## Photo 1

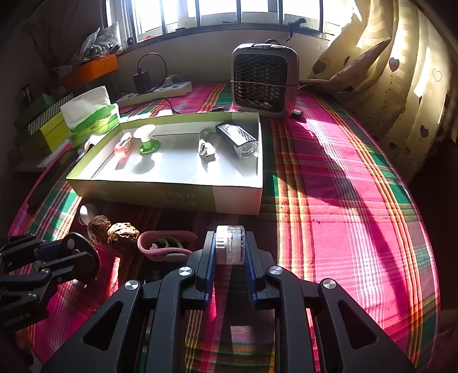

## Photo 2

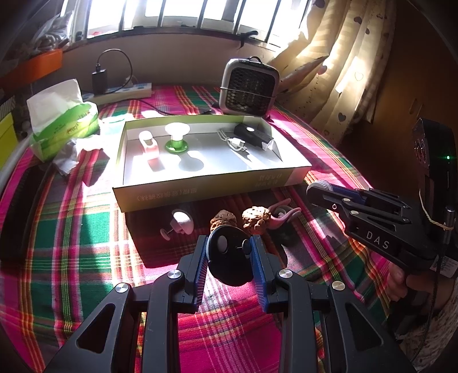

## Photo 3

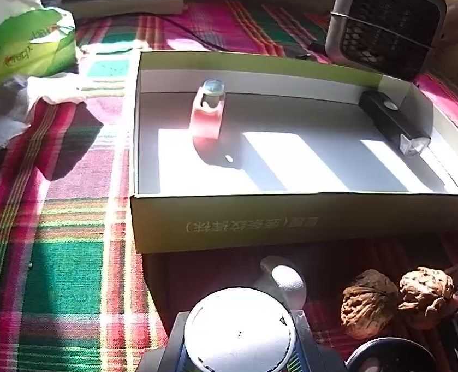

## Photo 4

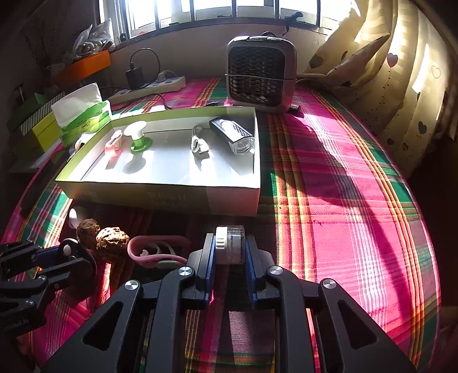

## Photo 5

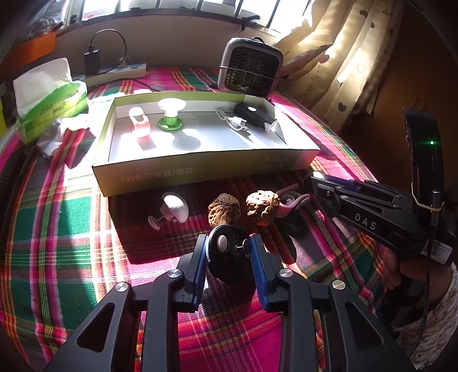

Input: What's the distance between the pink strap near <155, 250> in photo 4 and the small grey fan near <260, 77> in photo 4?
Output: approx. 26.1 cm
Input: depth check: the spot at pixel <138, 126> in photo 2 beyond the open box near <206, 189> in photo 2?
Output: yes
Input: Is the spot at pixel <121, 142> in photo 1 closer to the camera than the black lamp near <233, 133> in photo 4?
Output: no
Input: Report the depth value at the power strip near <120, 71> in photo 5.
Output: approx. 28.9 cm
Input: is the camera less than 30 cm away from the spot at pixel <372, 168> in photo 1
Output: yes
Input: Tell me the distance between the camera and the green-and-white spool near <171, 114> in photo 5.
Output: approx. 19.1 cm
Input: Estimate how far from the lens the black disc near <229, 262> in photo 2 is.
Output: approx. 10.2 cm
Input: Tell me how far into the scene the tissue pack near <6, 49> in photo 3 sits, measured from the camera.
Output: approx. 21.9 cm
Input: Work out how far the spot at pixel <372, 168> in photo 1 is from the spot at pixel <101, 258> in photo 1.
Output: approx. 35.5 cm
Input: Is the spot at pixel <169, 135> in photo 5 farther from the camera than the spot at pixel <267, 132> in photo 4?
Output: no
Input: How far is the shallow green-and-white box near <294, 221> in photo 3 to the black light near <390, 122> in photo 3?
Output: approx. 15.2 cm
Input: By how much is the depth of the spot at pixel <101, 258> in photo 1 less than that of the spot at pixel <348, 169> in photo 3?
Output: 8.2 cm
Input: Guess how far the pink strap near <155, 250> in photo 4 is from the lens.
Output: approx. 12.0 cm
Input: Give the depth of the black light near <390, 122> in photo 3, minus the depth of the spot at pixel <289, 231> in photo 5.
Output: 8.6 cm
